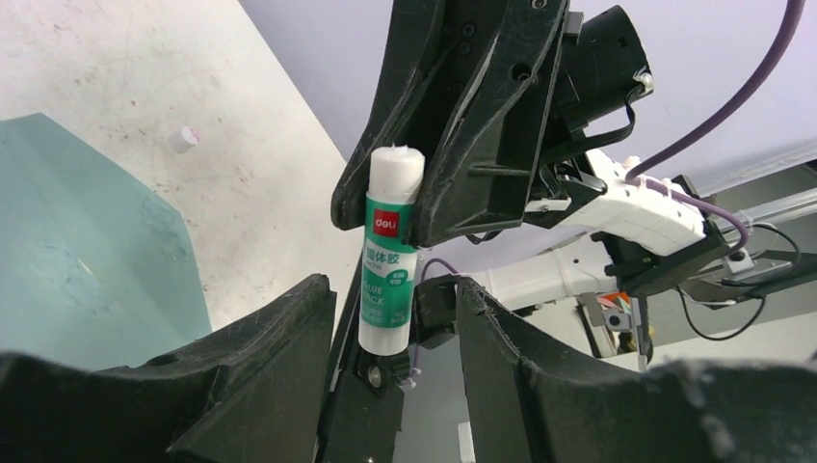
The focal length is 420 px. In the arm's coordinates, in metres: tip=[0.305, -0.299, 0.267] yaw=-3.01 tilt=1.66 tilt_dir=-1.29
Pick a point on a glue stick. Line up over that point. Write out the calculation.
Glue stick: pixel (398, 161)
Where the gripper would land: (14, 432)
Offset right in the image ~ -0.037 m (as if seen from straight overhead; perspective puts the point's pixel right of the landing spot)
Offset up in the image ~ 0.011 m
Image right, in the arm's axes = (cos(yaw), sin(yaw)) = (cos(-3.01), sin(-3.01)) = (-0.991, -0.131)
Image up, in the arm's axes = (-sin(yaw), cos(yaw)) = (0.131, -0.991)
Move = offset right * image right + offset up * image up = -0.037 * (-0.991, -0.131) + 0.011 * (0.131, -0.991) = (0.038, -0.006) m
Goal = tip + move = (0.305, -0.299) + (0.038, -0.006) = (0.343, -0.305) m
Distance to move = sqrt(0.038**2 + (-0.006)**2) = 0.038 m
Lined up to begin with (within 0.02 m)? 0.038 >= 0.02, so no
